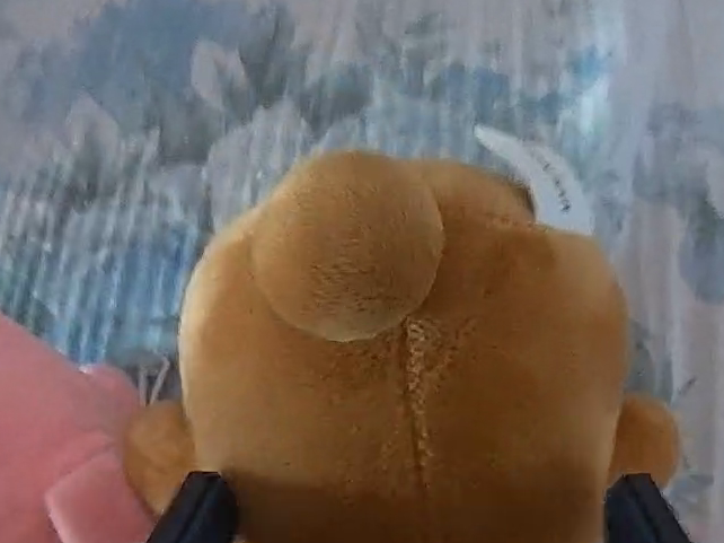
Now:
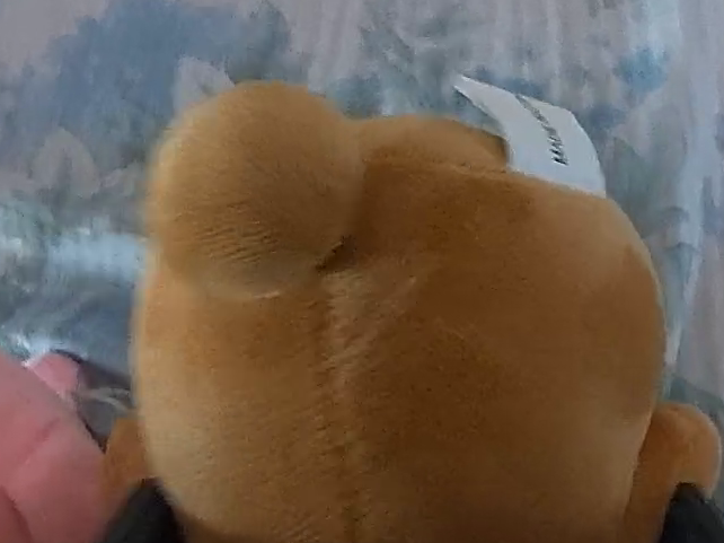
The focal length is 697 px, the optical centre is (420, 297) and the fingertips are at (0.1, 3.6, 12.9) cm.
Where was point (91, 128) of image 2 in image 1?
[115, 98]
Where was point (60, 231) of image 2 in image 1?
[86, 197]
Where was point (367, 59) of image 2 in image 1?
[360, 52]
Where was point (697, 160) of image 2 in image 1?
[631, 139]
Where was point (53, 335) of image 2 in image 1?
[71, 293]
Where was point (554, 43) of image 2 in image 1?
[517, 44]
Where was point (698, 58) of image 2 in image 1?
[637, 58]
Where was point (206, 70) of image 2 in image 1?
[221, 51]
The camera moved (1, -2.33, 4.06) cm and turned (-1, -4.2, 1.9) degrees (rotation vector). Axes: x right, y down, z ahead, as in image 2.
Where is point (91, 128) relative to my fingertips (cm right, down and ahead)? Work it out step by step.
In image 1: (115, 98)
Lens distortion: large, but it has little effect on this depth
With the camera's turn undone = (115, 98) rotated by (1, 4.2, -1.9) degrees = (166, 100)
Shift in x = 166 - 91 = 75 px
Pixels from centre = 166 - 420 = -254 px
Depth = (focal length * move right - pixels from centre * move ahead) / shift = (697 * 1 - (-254) * 4.06) / 75 = (697 - (-1031.24)) / 75 = 1728.24 / 75 = 23.0 cm
Right of the camera ~ -12.0 cm
Down from the camera ~ -6.2 cm
Offset = (right, down, depth) - fingertips = (-12.0, -6.2, 23.0) - (0.1, 3.6, 12.9) = (-12.1, -9.8, 10.1) cm
Between the fingers? no
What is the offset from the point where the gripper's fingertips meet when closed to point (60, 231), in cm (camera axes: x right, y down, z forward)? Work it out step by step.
In image 1: (86, 197)
Lens distortion: large, but it has little effect on this depth
With the camera's turn undone = (86, 197) rotated by (1, 4.2, -1.9) degrees = (143, 198)
Shift in x = 143 - 60 = 83 px
Pixels from centre = 143 - 420 = -277 px
Depth = (focal length * move right - pixels from centre * move ahead) / shift = (697 * 1 - (-277) * 4.06) / 83 = (697 - (-1124.62)) / 83 = 1821.62 / 83 = 21.9 cm
Right of the camera ~ -12.6 cm
Down from the camera ~ -2.3 cm
Offset = (right, down, depth) - fingertips = (-12.6, -2.3, 21.9) - (0.1, 3.6, 12.9) = (-12.7, -5.9, 9.0) cm
Between the fingers? no
